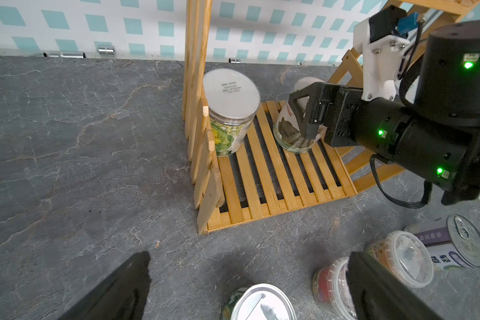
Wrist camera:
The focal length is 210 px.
(1) How far ahead, along the approach direction, is the white-lidded jar at (231, 92) from the gripper fingers in centimeters?
Solution: 22.4 cm.
(2) How far is the tin can at (451, 238) from where the picture was taken in centimeters?
Solution: 32.4 cm.
(3) For the next grasp on the tin can at (451, 238), shift left or shift right?
Solution: Right.
